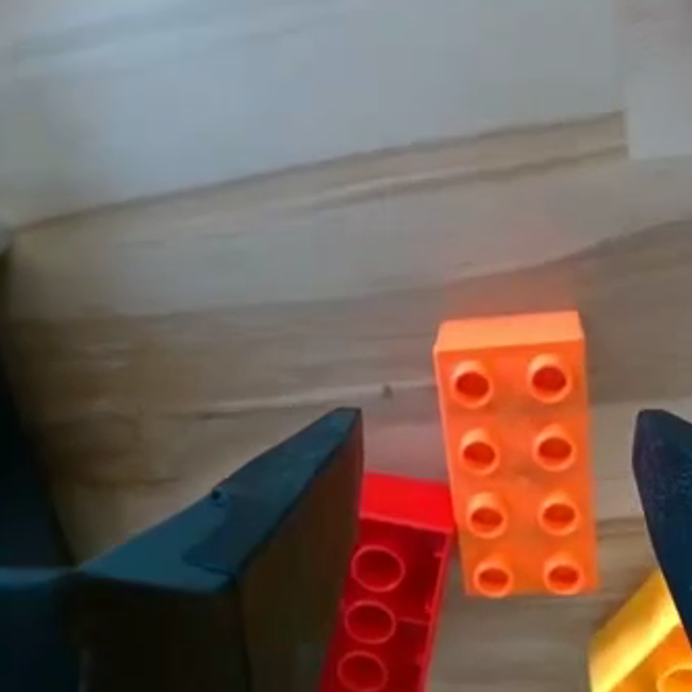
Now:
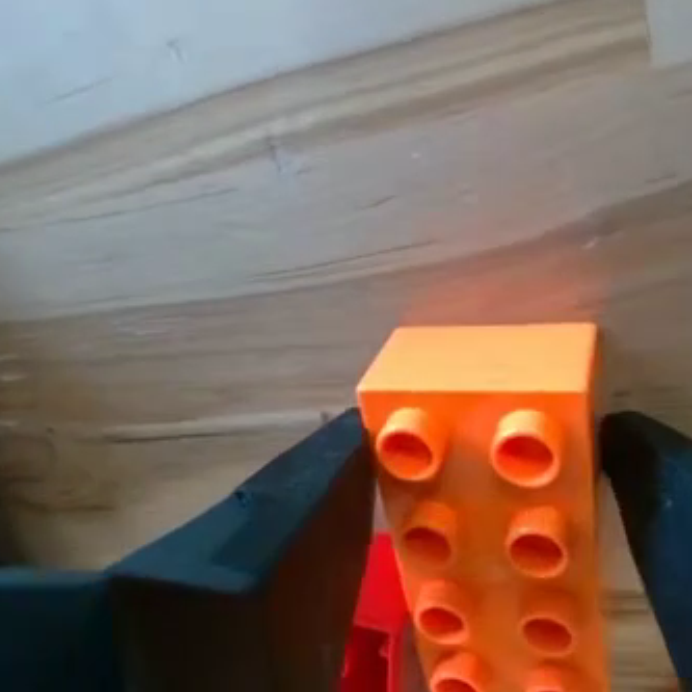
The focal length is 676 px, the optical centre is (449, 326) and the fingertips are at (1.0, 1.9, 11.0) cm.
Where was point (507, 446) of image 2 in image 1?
[537, 377]
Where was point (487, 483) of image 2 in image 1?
[520, 409]
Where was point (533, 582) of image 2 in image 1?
[552, 474]
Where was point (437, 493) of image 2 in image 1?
[489, 415]
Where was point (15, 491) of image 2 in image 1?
[91, 468]
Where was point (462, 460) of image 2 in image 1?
[505, 394]
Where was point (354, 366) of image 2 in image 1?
[411, 350]
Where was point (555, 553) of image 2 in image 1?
[567, 450]
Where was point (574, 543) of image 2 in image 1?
[579, 443]
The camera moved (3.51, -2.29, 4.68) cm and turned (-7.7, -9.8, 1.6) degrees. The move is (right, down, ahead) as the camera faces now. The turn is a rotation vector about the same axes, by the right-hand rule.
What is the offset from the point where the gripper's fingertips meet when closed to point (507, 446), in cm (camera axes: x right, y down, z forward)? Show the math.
Match in image 1: (537, 377)
Lens distortion: small
Corrected for the turn = (537, 377) rotated by (7.7, 9.8, -1.6) degrees = (659, 282)
Disparity in y = 282 - 446 = -164 px
Pixels from centre = 282 - 326 = -44 px
Depth = (focal length * move down - pixels from centre * move ahead) / disparity = (676 * (-2.29) - (-44) * 4.68) / (-164) = (-1548.04 - (-205.92)) / (-164) = -1342.12 / (-164) = 8.2 cm
Right of the camera = (x - centre x) * depth / focal length = (507 - 449) * 8.2 / 676 = 0.7 cm
Down from the camera = (y - centre y) * depth / focal length = (446 - 326) * 8.2 / 676 = 1.5 cm
Offset = (right, down, depth) - fingertips = (0.7, 1.5, 8.2) - (1.0, 1.9, 11.0) = (-0.3, -0.4, -2.8) cm
Between the fingers? maybe
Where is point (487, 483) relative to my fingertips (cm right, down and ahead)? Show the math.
Match in image 1: (520, 409)
Lens distortion: small
Corrected for the turn = (520, 409) rotated by (7.7, 9.8, -1.6) degrees = (641, 315)
Disparity in y = 315 - 483 = -168 px
Pixels from centre = 315 - 326 = -11 px
Depth = (focal length * move down - pixels from centre * move ahead) / disparity = (676 * (-2.29) - (-11) * 4.68) / (-168) = (-1548.04 - (-51.48)) / (-168) = -1496.56 / (-168) = 8.9 cm
Right of the camera = (x - centre x) * depth / focal length = (487 - 449) * 8.9 / 676 = 0.5 cm
Down from the camera = (y - centre y) * depth / focal length = (483 - 326) * 8.9 / 676 = 2.1 cm
Offset = (right, down, depth) - fingertips = (0.5, 2.1, 8.9) - (1.0, 1.9, 11.0) = (-0.5, 0.2, -2.1) cm
Between the fingers? yes
